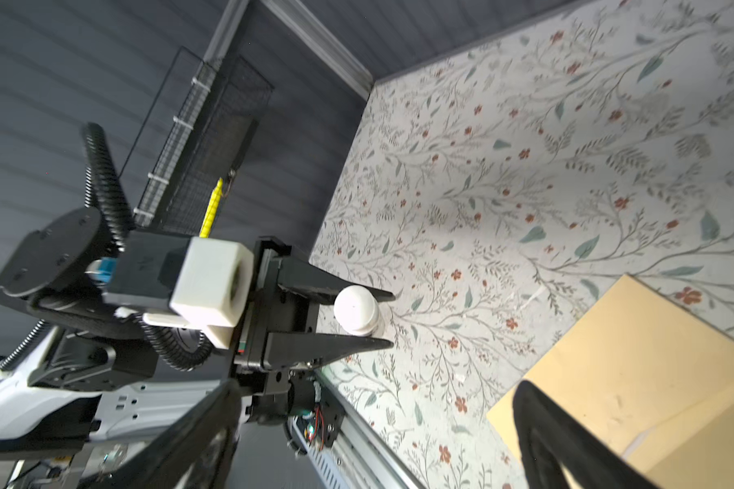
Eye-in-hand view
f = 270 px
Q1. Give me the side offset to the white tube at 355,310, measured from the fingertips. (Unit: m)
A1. left: 0.010 m

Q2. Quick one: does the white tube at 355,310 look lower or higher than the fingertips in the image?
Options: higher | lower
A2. higher

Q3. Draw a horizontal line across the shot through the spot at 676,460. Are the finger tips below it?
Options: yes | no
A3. no

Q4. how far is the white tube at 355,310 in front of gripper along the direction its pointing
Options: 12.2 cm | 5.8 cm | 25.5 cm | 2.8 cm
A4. 5.8 cm

